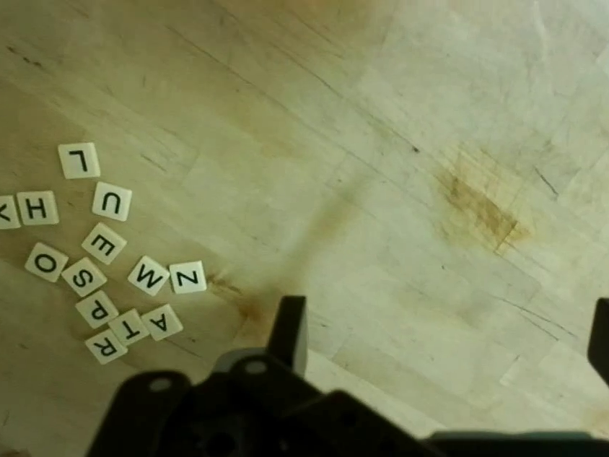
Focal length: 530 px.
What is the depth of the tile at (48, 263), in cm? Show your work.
Actual size ≈ 1.9 cm
Opposite edges: (30, 254), (61, 270)
Apparent size = √((61 − 30)² + (270 − 254)²) = 35 px
Distance = focal length × actual size ÷ apparent size = 530 × 1.9 ÷ 35 = 28.8 cm
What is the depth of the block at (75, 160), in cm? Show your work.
Actual size ≈ 2.0 cm
Opposite edges: (61, 162), (98, 159)
Apparent size = √((98 − 61)² + (162 − 159)²) = 37 px
Distance = focal length × actual size ÷ apparent size = 530 × 2.0 ÷ 37 = 28.6 cm
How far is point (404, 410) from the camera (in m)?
0.358
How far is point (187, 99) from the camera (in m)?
0.287
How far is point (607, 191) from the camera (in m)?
0.319
